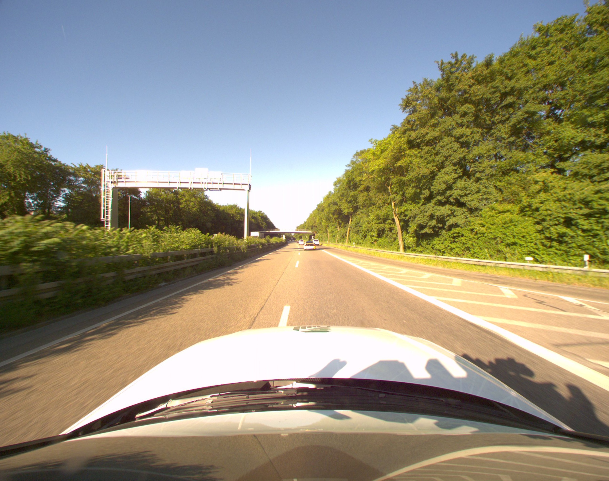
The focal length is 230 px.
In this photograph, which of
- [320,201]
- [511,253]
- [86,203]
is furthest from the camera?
[320,201]

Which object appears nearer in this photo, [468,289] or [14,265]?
[14,265]

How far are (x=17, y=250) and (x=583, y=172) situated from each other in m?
21.3

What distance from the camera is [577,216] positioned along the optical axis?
33.8 feet

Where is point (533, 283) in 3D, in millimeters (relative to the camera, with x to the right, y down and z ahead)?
(9254, 1795, 9365)

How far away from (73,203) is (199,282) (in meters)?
52.8

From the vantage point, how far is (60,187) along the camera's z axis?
39.7m

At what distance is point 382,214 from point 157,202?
54368 mm

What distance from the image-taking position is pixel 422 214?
60.1 ft

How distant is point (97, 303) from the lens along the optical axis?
18.1 feet

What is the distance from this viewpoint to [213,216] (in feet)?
222

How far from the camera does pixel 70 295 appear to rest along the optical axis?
192 inches

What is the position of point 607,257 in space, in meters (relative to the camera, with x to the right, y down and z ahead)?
(12.99, 0.80, 9.93)

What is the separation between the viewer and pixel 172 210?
223ft

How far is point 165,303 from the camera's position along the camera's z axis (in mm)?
5626

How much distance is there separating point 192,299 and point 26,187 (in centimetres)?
5222

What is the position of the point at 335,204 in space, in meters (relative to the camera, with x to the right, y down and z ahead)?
(5.36, -6.69, 45.13)

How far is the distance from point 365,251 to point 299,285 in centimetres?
1984

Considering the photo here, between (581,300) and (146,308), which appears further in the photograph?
(581,300)

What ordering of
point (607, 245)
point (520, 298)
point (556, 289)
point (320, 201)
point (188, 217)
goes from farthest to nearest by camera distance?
1. point (320, 201)
2. point (188, 217)
3. point (607, 245)
4. point (556, 289)
5. point (520, 298)

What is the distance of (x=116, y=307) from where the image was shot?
17.5 ft

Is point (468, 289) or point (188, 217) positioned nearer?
point (468, 289)

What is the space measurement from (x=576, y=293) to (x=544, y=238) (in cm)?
669
